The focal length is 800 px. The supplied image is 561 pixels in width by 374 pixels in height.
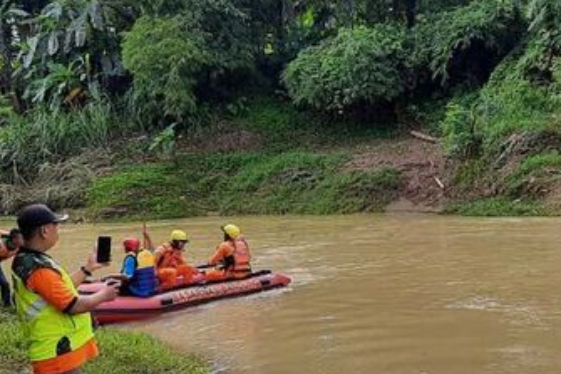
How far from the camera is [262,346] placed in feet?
25.6

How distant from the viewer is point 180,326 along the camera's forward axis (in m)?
9.26

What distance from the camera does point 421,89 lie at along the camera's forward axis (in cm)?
2535

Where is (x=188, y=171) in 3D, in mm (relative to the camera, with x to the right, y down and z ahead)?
(-2634, -411, 24099)

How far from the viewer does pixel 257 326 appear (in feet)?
28.6

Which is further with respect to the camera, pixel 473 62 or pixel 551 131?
pixel 473 62

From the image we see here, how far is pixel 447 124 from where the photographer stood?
20797 mm

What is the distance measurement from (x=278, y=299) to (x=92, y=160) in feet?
51.6

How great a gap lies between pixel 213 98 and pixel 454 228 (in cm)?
1307

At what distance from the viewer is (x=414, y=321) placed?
8.22 metres

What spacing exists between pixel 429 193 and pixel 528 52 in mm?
4992

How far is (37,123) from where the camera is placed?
25.2m

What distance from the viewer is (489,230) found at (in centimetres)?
1543

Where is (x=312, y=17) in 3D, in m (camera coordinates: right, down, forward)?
(1.17, -5.88, 28.66)

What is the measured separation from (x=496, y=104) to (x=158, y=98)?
10483 mm

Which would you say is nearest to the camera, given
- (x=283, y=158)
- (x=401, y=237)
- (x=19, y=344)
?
(x=19, y=344)

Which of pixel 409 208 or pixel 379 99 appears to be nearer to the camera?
pixel 409 208

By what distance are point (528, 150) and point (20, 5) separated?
1871cm

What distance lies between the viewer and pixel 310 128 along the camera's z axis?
26.0 m

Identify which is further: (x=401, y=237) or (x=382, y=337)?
(x=401, y=237)

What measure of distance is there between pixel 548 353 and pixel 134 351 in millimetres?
3483

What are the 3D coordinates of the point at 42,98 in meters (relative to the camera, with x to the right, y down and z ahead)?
(-7.19, -2.66, 26.00)

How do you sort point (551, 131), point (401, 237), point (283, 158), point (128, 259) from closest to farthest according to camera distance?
1. point (128, 259)
2. point (401, 237)
3. point (551, 131)
4. point (283, 158)
